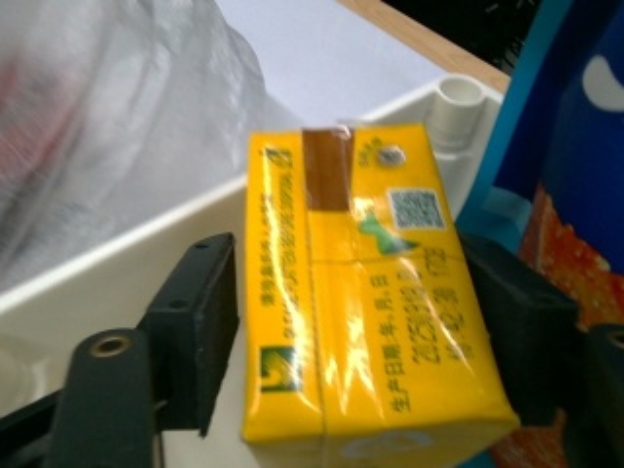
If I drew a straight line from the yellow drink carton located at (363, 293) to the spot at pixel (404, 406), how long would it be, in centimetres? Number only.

1.8

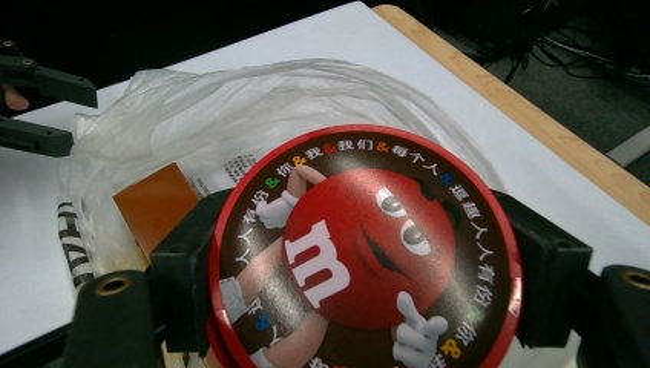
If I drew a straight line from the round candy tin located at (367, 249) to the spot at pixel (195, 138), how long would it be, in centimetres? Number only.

21.0

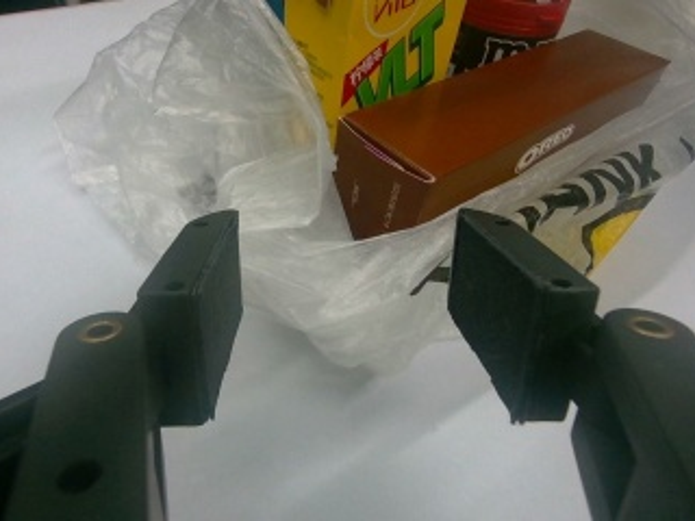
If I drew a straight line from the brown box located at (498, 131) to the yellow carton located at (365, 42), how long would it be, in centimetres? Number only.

6.1

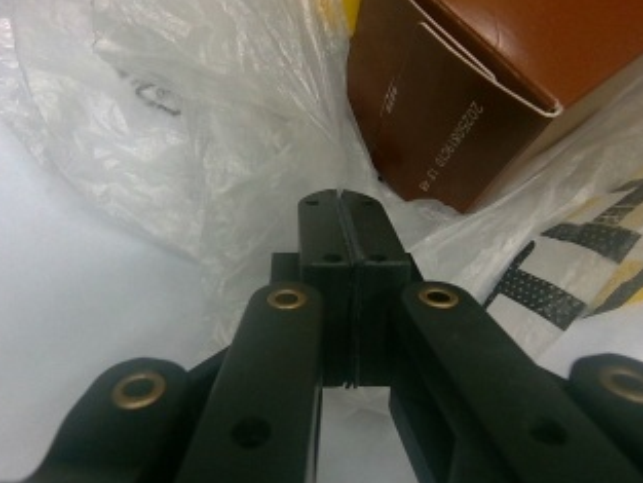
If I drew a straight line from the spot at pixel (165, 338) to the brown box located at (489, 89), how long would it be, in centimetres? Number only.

9.2

